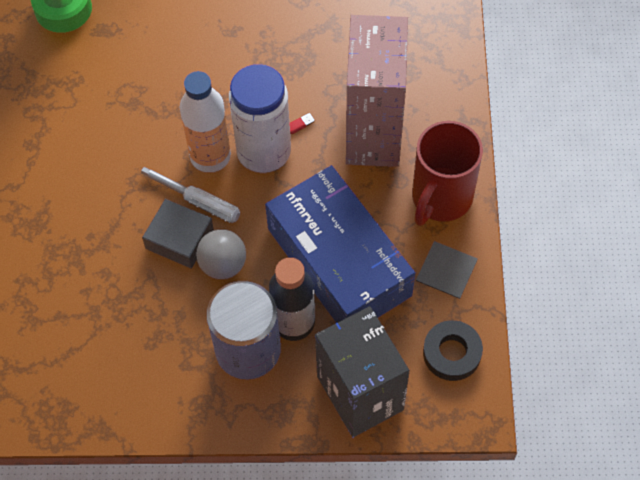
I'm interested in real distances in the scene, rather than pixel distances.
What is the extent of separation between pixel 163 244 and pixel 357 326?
0.914ft

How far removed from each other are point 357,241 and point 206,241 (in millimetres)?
172

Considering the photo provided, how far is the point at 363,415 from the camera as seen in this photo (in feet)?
4.387

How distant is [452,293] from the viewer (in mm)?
1459

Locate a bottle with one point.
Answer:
(204, 123)

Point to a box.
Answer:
[376, 89]

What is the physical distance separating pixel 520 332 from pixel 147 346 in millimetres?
865

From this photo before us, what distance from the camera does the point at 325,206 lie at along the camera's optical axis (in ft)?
4.731

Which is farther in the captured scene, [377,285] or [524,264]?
[524,264]

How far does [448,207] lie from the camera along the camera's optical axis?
147.3 cm

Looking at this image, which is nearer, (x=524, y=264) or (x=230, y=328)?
(x=230, y=328)

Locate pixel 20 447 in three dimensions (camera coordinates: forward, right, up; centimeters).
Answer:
(138.8, -32.8, -22.7)

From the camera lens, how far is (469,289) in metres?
1.465

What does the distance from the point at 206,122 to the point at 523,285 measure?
888mm

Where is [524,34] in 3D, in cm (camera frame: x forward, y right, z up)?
(239.0, 38.5, 38.7)

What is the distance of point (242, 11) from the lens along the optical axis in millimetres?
1644

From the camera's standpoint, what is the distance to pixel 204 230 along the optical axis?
1469 mm

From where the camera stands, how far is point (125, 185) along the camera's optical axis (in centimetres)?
153.2
